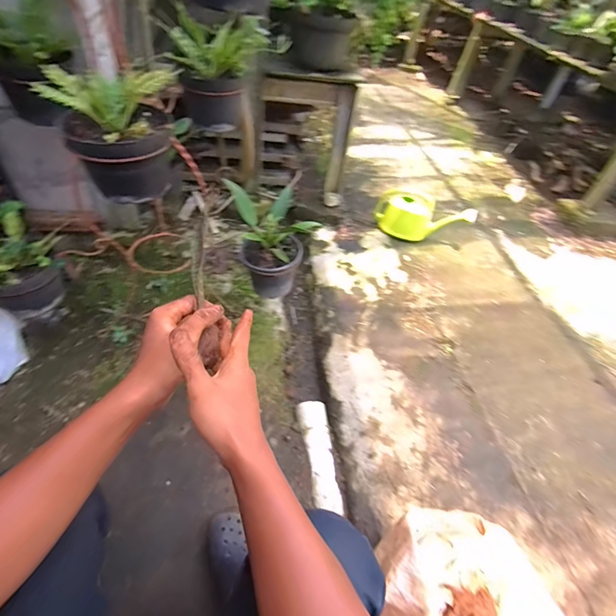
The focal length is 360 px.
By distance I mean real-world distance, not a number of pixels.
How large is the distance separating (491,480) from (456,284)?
2.383ft

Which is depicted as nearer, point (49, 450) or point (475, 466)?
point (49, 450)

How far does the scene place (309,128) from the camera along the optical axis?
2.266m

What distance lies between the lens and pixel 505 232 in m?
1.715

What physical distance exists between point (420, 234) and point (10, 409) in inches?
60.03

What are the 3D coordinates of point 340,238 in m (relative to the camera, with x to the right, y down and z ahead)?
(0.140, -0.303, 1.549)

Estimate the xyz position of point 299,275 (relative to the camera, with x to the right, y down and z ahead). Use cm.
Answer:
(-3.6, -13.8, 150.1)

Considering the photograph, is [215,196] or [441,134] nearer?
[215,196]

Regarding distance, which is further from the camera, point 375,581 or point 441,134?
point 441,134

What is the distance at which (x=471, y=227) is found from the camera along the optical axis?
5.566ft

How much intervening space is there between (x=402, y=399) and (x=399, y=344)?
206 millimetres

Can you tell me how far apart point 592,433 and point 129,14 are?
1.854m

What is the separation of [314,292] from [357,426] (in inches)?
21.98

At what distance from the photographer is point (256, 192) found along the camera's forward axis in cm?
159.6

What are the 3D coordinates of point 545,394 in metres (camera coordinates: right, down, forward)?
(0.745, 0.270, 1.120)

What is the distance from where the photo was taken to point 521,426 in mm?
1036

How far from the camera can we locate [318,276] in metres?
1.394

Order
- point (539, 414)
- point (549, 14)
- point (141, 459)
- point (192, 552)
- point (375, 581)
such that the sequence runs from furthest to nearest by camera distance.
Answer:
point (549, 14)
point (539, 414)
point (141, 459)
point (192, 552)
point (375, 581)

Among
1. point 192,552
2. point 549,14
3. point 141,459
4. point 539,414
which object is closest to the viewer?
point 192,552

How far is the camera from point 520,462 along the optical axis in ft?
3.148

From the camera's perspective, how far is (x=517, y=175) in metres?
2.167

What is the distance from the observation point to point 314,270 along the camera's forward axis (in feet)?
4.700

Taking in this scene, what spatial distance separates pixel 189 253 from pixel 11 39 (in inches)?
30.36
